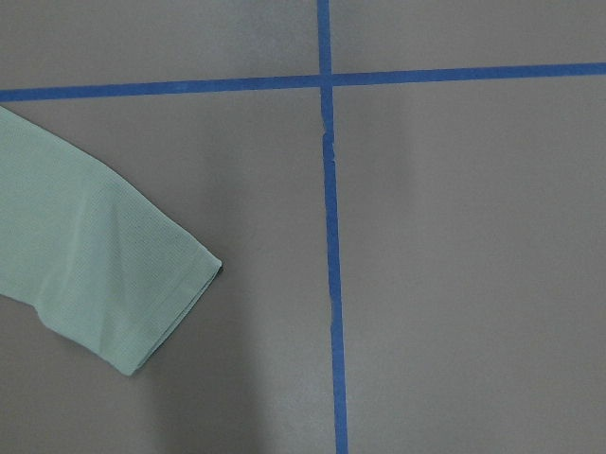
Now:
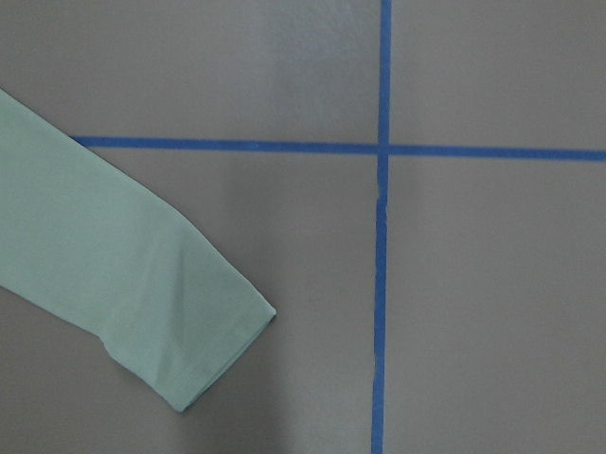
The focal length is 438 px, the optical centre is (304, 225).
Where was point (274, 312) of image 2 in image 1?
[219, 264]
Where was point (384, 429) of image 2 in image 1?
[345, 375]
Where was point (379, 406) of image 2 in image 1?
[338, 352]
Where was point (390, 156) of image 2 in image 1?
[334, 87]
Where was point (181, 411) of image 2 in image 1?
[130, 375]
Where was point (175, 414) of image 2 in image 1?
[124, 379]
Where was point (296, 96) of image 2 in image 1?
[226, 26]
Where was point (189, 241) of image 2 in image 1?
[122, 196]
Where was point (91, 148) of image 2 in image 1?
[3, 101]
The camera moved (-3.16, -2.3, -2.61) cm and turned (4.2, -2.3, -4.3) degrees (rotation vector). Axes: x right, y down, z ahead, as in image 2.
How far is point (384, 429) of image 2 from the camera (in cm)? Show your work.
In image 1: (345, 375)
Lens distortion: small
Without the rotation = (345, 375) rotated by (-4.2, 2.3, 4.3) degrees = (351, 416)
Parallax in x = 351 - 384 = -33 px
Pixels from centre = 351 - 304 = 47 px
Depth = (focal length · move right - pixels from centre · move ahead) / parallax = (438 · (-3.16) - 47 · (-2.61)) / (-33) = (-1384.08 - (-122.67)) / (-33) = -1261.41 / (-33) = 38.2 cm
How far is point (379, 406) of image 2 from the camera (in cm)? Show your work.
In image 1: (338, 352)
Lens distortion: small
Without the rotation = (338, 352) rotated by (-4.2, 2.3, 4.3) degrees = (346, 391)
Parallax in x = 346 - 379 = -33 px
Pixels from centre = 346 - 304 = 42 px
Depth = (focal length · move right - pixels from centre · move ahead) / parallax = (438 · (-3.16) - 42 · (-2.61)) / (-33) = (-1384.08 - (-109.62)) / (-33) = -1274.46 / (-33) = 38.6 cm
